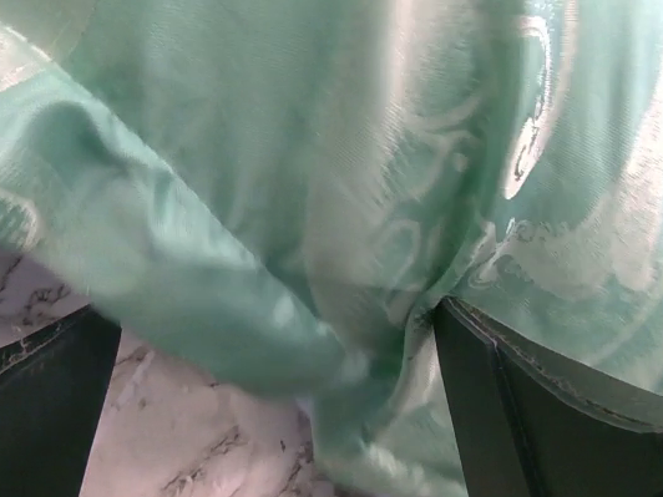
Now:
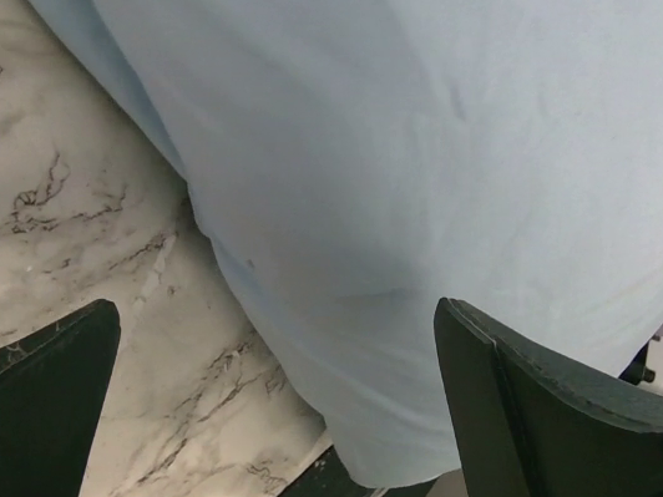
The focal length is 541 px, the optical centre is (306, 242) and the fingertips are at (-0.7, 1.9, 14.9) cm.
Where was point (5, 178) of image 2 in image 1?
[28, 274]
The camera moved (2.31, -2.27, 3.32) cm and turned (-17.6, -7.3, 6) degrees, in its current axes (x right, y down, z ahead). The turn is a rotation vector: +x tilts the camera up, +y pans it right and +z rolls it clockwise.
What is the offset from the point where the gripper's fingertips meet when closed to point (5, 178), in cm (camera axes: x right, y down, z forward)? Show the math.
Same point in image 1: (28, 274)
Lens distortion: small
Without the rotation = (28, 274) rotated by (17.6, 7.3, -6) degrees = (102, 133)
Parallax in x = 102 - 5 = 97 px
Pixels from centre = 102 - 306 = -204 px
Depth = (focal length * move right - pixels from centre * move ahead) / parallax = (541 * 2.31 - (-204) * 3.32) / 97 = (1249.71 - (-677.28)) / 97 = 1926.99 / 97 = 19.9 cm
Right of the camera = (x - centre x) * depth / focal length = (5 - 306) * 19.9 / 541 = -11.1 cm
Down from the camera = (y - centre y) * depth / focal length = (178 - 242) * 19.9 / 541 = -2.4 cm
From the fingertips = (right, down, depth) - fingertips = (-11.1, -2.4, 19.9) - (-0.7, 1.9, 14.9) = (-10.4, -4.3, 5.0) cm
Between the fingers? no
